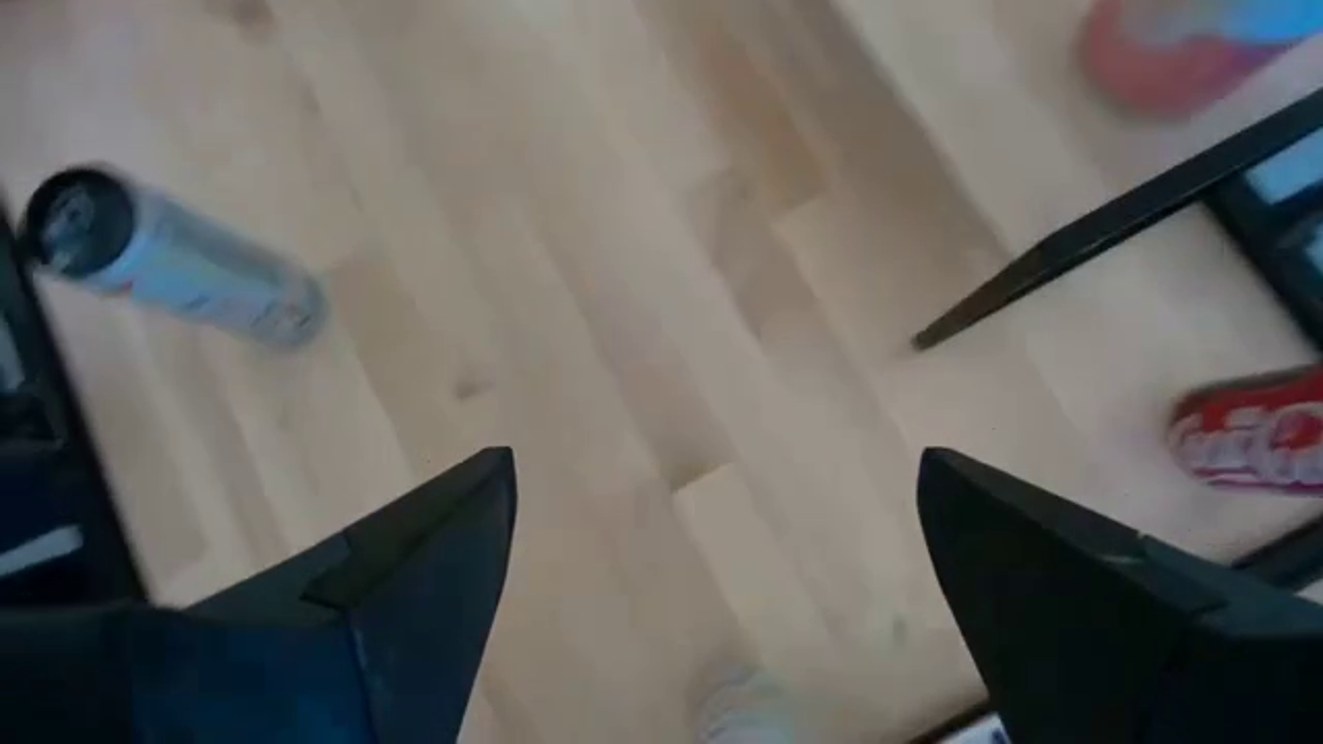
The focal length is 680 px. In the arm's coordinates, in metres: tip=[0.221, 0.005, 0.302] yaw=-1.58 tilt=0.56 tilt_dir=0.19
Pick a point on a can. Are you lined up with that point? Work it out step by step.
Can: pixel (108, 230)
Going straight down, the gripper lands at: (741, 497)
Gap right in the image ≈ -0.283 m
Gap up in the image ≈ 0.119 m
Image right, in the arm's axes = (cos(yaw), sin(yaw)) = (cos(-1.58), sin(-1.58)) = (-0.009, -1.000)
Image up, in the arm's axes = (-sin(yaw), cos(yaw)) = (1.000, -0.009)
Move = gap right · image right + gap up · image up = -0.283 · (-0.009, -1.000) + 0.119 · (1.000, -0.009) = (0.122, 0.282) m
Goal = tip + move = (0.221, 0.005) + (0.122, 0.282) = (0.343, 0.287) m
Distance to move = √(0.122² + 0.282²) = 0.307 m
Lined up (within 0.02 m)? 0.307 ≥ 0.02, so no
